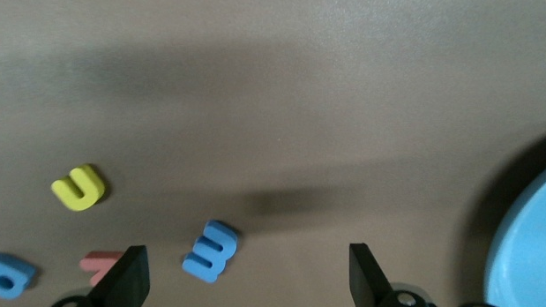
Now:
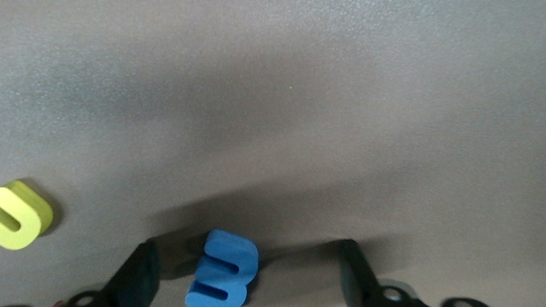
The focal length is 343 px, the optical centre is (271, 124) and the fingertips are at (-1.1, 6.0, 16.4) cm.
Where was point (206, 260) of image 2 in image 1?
[202, 239]
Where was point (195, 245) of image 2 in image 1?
[196, 228]
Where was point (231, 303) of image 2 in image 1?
[213, 270]
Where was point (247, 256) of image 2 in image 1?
[230, 241]
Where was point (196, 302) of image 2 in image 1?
[189, 266]
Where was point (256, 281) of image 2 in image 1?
[233, 259]
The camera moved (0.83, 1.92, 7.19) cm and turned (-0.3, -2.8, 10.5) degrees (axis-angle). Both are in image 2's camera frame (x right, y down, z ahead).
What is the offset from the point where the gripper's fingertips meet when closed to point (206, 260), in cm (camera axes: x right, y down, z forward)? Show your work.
Match in image 1: (202, 239)
Lens distortion: small
Corrected for the turn = (202, 239) rotated by (0.3, 2.8, -10.5) degrees = (241, 245)
Parallax in x = 241 - 206 = 35 px
Pixels from centre = 241 - 271 = -30 px
Depth = (focal length * move right - pixels from centre * move ahead) / parallax = (343 * 0.83 - (-30) * 7.19) / 35 = (284.69 - (-215.7)) / 35 = 500.39 / 35 = 14.3 cm
Right of the camera = (x - centre x) * depth / focal length = (206 - 271) * 14.3 / 343 = -2.7 cm
Down from the camera = (y - centre y) * depth / focal length = (260 - 124) * 14.3 / 343 = 5.7 cm
Offset = (right, down, depth) - fingertips = (-2.7, 5.7, 14.3) - (-1.1, 6.0, 16.4) = (-1.6, -0.3, -2.1) cm
Between the fingers? yes
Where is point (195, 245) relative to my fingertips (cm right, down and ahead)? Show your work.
Match in image 1: (196, 228)
Lens distortion: small
Corrected for the turn = (196, 228) rotated by (0.3, 2.8, -10.5) degrees = (233, 236)
Parallax in x = 233 - 195 = 38 px
Pixels from centre = 233 - 271 = -38 px
Depth = (focal length * move right - pixels from centre * move ahead) / parallax = (343 * 0.83 - (-38) * 7.19) / 38 = (284.69 - (-273.22)) / 38 = 557.91 / 38 = 14.7 cm
Right of the camera = (x - centre x) * depth / focal length = (195 - 271) * 14.7 / 343 = -3.3 cm
Down from the camera = (y - centre y) * depth / focal length = (245 - 124) * 14.7 / 343 = 5.2 cm
Offset = (right, down, depth) - fingertips = (-3.3, 5.2, 14.7) - (-1.1, 6.0, 16.4) = (-2.2, -0.8, -1.7) cm
Between the fingers? maybe
